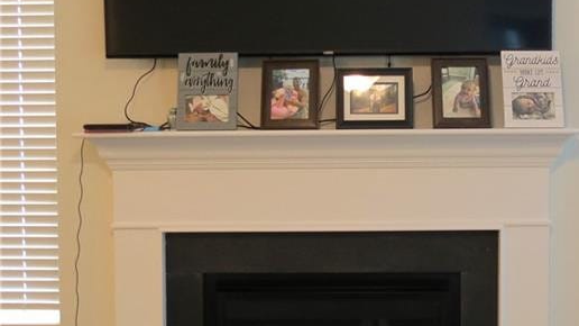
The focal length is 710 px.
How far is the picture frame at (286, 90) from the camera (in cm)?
240.2
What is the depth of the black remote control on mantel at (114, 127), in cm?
235.0
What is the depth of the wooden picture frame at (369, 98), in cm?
239.1
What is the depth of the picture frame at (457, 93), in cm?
239.1
